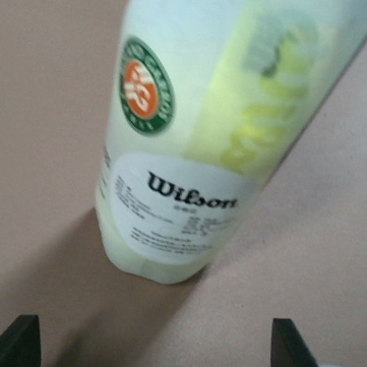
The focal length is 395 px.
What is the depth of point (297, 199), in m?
0.274
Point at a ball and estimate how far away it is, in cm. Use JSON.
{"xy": [269, 97], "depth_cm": 10.8}
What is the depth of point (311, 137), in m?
0.319
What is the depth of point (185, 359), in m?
0.190
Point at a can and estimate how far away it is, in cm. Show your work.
Position in the image: (178, 148)
Edge pixels: (128, 3), (304, 126)
Apparent span = sqrt((304 - 128)^2 + (126 - 3)^2) = 215 px
Actual span: about 6.5 cm
Distance from the camera = focal length * actual span / apparent span = 395 * 6.5 / 215 = 11.9 cm
